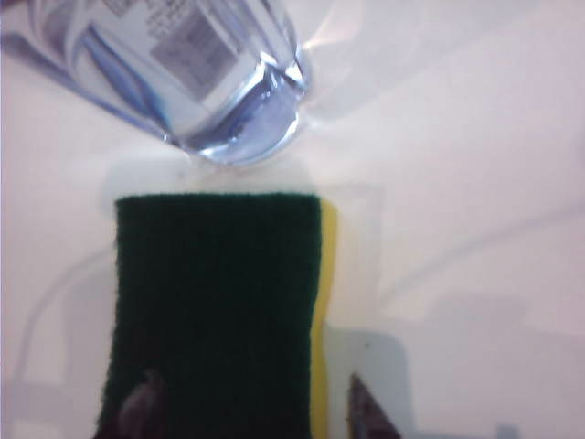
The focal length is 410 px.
For the spot at pixel (274, 139) and the bottle at pixel (211, 82), which is farther from the camera? Use a full sentence.
Of the pair the spot at pixel (274, 139) and the bottle at pixel (211, 82), the one farther out is the spot at pixel (274, 139).

Need depth of the spot at pixel (342, 211) from the camera. Roughly is fine. Use a full sentence.
In this image, the depth of the spot at pixel (342, 211) is roughly 150 mm.

So how far away from us is the spot at pixel (366, 45) in this picture? Roughly is fine. Use a full sentence.
Relative to the camera, the spot at pixel (366, 45) sits at a depth of 156 mm.

Estimate, in the real 3D scene, the distance from the spot at pixel (236, 188) to the sponge at pixel (220, 312). Roughly is fine. Use a full sentence.
The actual distance between the spot at pixel (236, 188) and the sponge at pixel (220, 312) is close to 48 mm.

